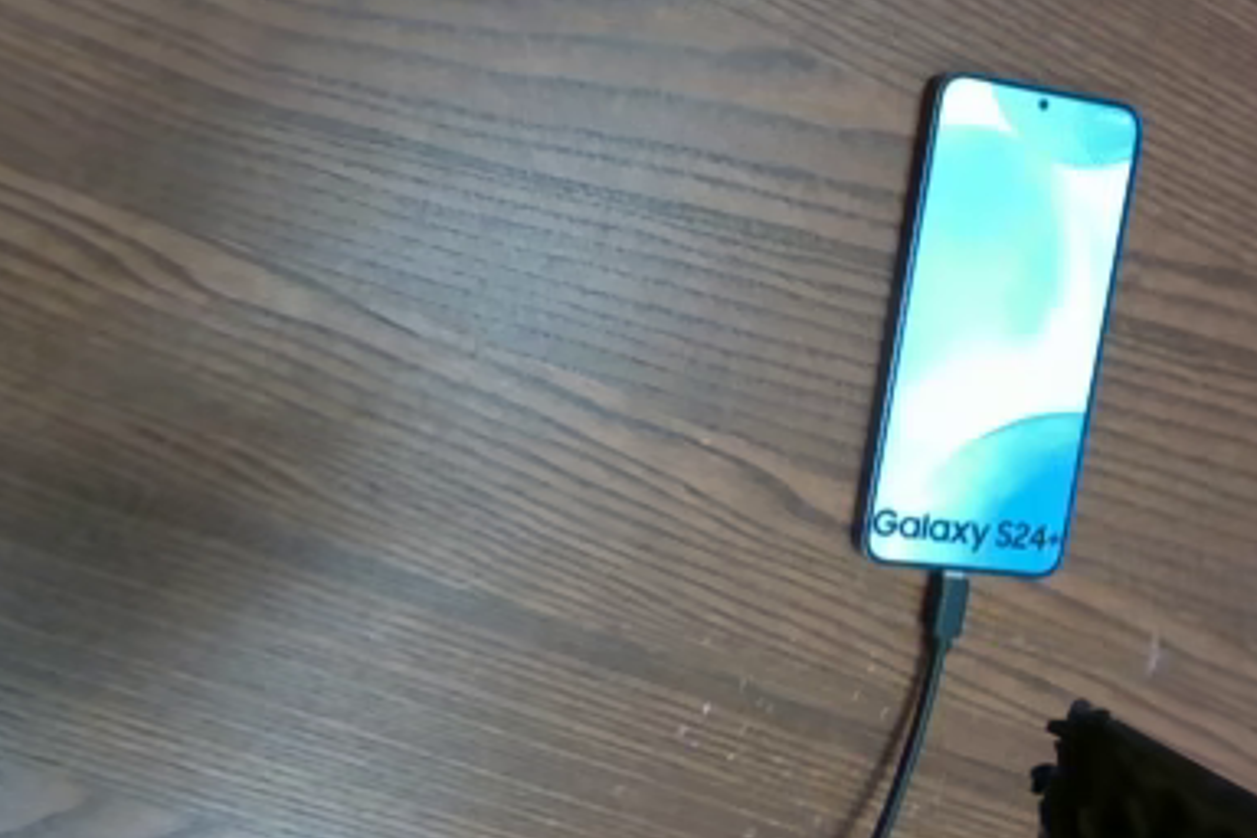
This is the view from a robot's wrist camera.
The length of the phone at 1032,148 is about 15.5 centimeters.
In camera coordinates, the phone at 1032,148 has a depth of 33.6 centimeters.
